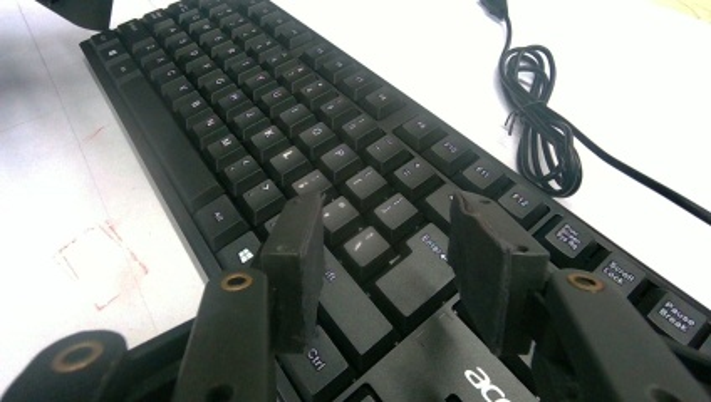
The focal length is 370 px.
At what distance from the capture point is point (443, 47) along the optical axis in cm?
25.2

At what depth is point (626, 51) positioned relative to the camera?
0.243 meters

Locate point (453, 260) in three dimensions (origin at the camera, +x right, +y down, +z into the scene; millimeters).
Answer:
(28, 17, 102)

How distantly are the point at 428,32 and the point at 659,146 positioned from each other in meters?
0.160

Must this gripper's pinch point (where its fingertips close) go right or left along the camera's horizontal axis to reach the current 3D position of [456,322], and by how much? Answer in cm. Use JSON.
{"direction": "right", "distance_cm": 2.6}

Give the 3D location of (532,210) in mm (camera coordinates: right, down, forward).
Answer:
(69, 4, 142)

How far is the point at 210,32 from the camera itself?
237 millimetres

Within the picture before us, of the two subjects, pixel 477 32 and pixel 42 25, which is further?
pixel 42 25

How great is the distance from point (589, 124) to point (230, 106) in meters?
0.197

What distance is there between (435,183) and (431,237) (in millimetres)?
27

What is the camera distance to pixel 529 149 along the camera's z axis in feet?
0.616

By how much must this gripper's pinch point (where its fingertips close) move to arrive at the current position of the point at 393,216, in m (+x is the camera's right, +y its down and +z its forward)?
(0.006, 0.000, 0.032)

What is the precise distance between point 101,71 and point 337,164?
17.9cm

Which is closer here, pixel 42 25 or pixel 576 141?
pixel 576 141

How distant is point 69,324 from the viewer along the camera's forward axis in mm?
146

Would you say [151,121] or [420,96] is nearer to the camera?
[151,121]

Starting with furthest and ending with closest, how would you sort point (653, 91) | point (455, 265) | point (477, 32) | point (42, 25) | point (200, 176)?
point (42, 25), point (477, 32), point (653, 91), point (200, 176), point (455, 265)

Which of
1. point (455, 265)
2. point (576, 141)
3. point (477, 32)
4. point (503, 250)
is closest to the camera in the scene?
point (503, 250)

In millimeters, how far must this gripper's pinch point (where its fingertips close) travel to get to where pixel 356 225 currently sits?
35

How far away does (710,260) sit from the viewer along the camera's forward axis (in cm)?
15.1

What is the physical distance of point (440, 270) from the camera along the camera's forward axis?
0.428 feet

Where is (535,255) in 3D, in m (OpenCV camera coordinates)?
(0.035, 0.011, 0.070)

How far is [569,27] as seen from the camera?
262 millimetres

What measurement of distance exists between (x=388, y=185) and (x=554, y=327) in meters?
0.098

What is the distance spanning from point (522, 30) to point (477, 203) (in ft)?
0.748

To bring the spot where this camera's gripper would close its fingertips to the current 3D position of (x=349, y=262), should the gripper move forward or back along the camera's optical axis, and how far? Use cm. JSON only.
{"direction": "forward", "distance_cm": 2.5}

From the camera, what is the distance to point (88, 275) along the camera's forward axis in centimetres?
15.9
